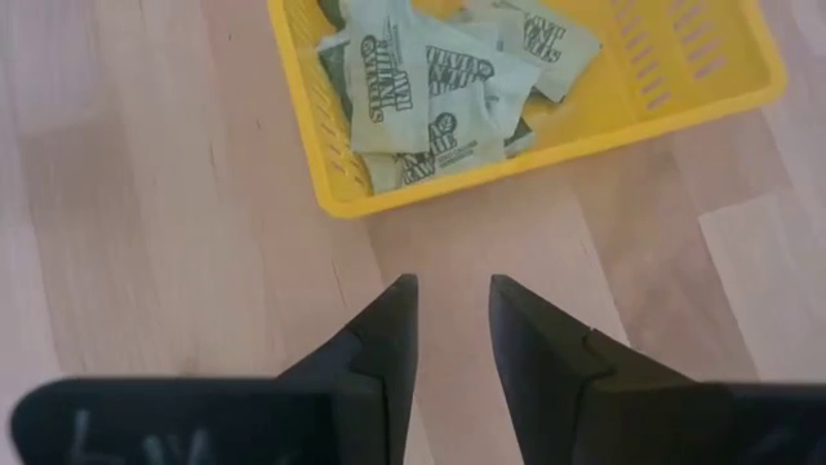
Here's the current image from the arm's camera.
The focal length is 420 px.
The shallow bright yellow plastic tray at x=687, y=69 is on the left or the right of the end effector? right
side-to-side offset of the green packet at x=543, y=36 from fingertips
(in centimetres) right: 4.6
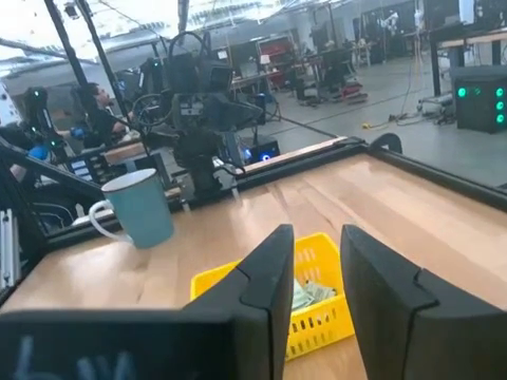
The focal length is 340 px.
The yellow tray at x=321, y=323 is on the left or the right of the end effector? right
